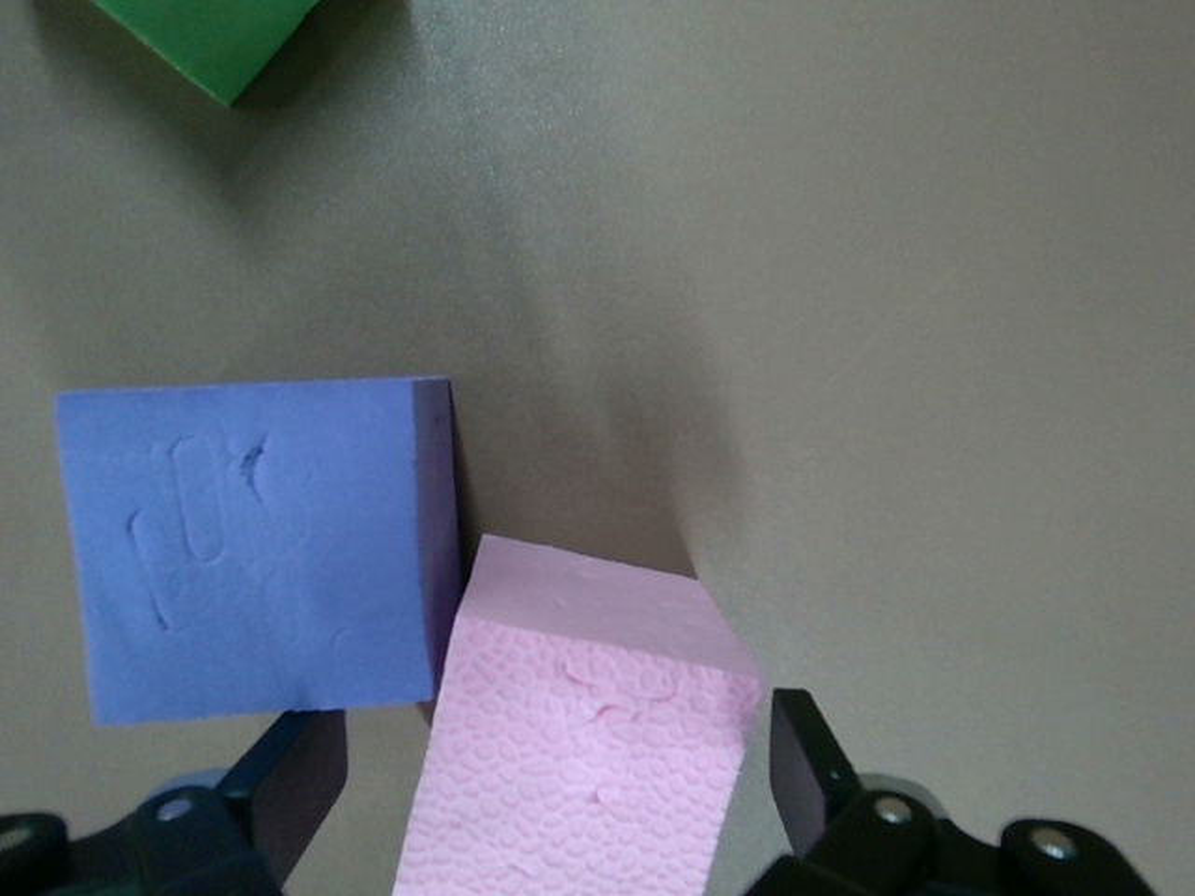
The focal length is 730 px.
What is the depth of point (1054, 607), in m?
0.210
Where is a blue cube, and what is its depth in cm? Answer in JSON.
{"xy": [264, 527], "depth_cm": 12.2}
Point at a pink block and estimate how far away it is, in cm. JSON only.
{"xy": [600, 704], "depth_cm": 13.5}
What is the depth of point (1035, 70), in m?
0.189
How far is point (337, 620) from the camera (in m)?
0.127
